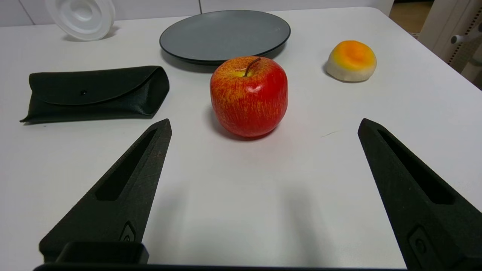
- If you measured the black case with a tape, what would you get along its longest side (cm)? Reply in plain English.
- Roughly 16.9cm at its longest.
- I'd like to know the width of the red apple. Give it in cm. Reply in plain English.
- 7.4cm
- closer one? the red apple / the black case
Reply in plain English.
- That would be the red apple.
